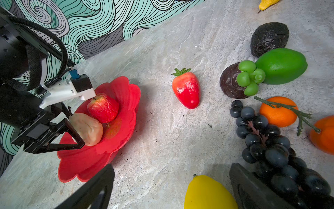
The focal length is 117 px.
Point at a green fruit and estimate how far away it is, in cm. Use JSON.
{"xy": [282, 65], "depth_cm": 17.8}
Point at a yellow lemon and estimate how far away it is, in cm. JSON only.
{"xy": [205, 193], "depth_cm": 13.6}
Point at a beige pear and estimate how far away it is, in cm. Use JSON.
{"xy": [88, 130], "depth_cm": 28.3}
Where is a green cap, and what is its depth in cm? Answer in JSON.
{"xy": [243, 79], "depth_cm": 17.4}
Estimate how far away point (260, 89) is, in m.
0.215
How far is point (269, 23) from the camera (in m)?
0.217
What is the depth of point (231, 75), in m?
0.192
